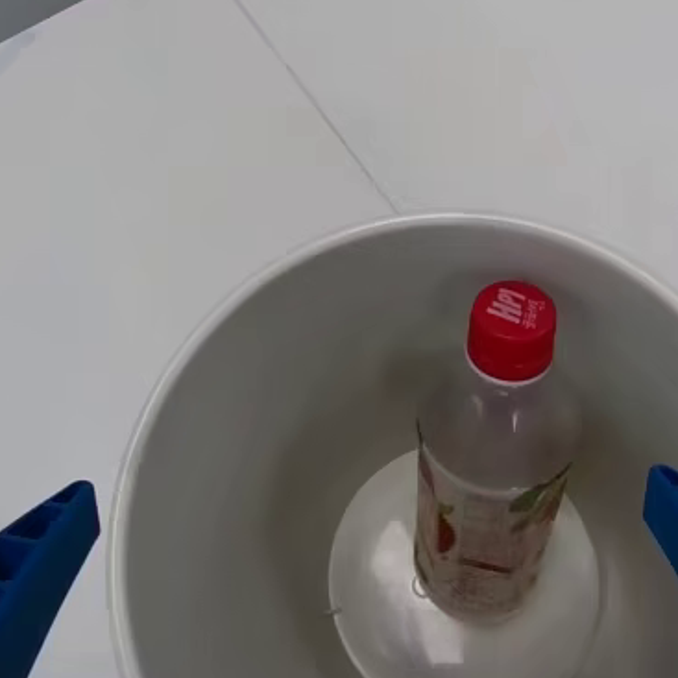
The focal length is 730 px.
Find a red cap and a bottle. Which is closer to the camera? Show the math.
Red cap: pixel (512, 331), depth ≈ 22.6 cm
Bottle: pixel (496, 451), depth ≈ 25.4 cm
Compare the depths: 22.6 < 25.4
Closer: red cap
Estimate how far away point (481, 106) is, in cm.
56.0
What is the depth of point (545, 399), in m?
0.25
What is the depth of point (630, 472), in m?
0.33
